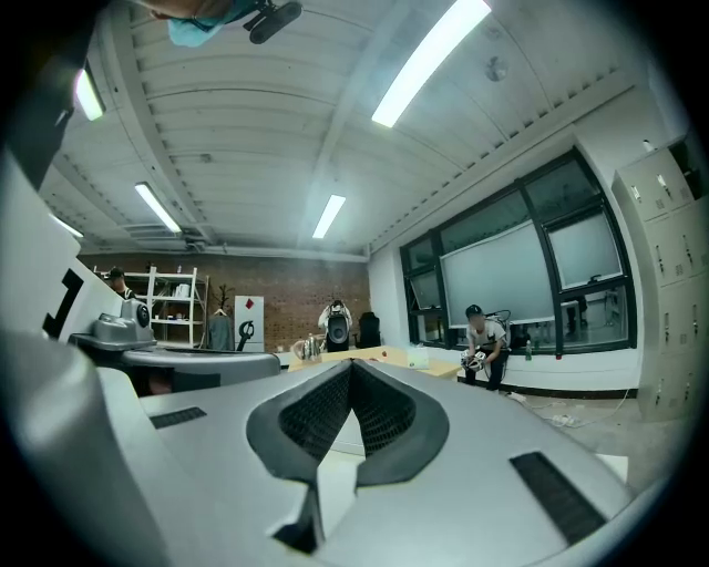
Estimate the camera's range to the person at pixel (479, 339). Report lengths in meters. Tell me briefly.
Estimated at 1.50 metres.

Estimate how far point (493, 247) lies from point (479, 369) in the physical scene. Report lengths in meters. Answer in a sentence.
I get 1.63 metres.

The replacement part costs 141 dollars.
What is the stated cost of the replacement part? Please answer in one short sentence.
The replacement part costs 141 dollars.

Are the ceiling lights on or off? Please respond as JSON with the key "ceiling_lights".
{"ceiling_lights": "on"}

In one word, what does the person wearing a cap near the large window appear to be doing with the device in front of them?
Handling

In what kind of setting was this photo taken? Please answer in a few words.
An indoor workshop or laboratory

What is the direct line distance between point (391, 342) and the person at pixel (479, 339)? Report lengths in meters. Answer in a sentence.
That's roughly 2.09 metres.

